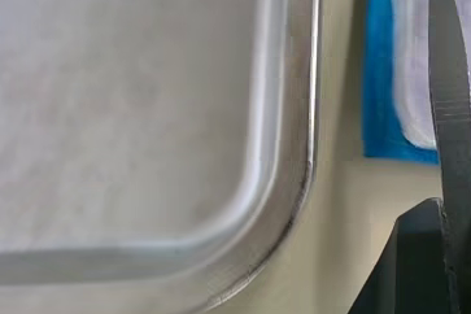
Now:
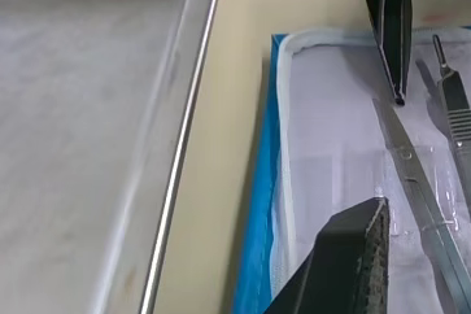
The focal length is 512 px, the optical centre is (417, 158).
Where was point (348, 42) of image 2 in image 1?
out of view
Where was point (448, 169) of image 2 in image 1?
out of view
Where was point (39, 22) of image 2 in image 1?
out of view
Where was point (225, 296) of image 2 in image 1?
[355, 16]
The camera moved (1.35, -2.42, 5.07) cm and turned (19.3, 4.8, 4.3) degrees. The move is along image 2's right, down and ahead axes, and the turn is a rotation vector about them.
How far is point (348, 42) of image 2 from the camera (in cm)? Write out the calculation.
Match in image 1: out of view, so can't triangulate
Depth ≈ 19.9 cm
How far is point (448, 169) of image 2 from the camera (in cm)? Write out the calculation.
Match in image 1: out of view, so can't triangulate
Depth ≈ 16.3 cm
